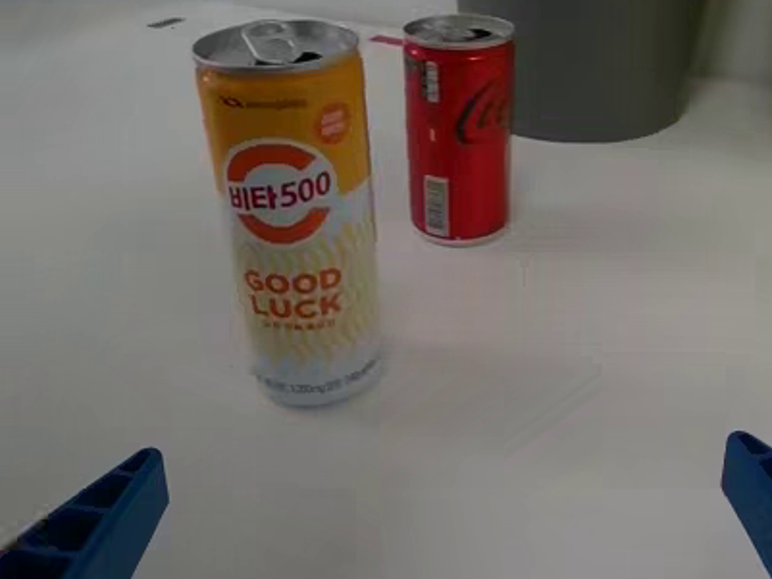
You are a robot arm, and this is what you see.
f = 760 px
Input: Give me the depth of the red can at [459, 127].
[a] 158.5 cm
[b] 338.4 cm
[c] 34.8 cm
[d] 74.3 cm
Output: [c] 34.8 cm
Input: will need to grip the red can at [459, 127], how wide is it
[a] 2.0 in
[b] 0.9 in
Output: [a] 2.0 in
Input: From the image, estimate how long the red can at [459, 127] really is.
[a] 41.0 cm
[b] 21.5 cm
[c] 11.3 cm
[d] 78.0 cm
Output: [c] 11.3 cm
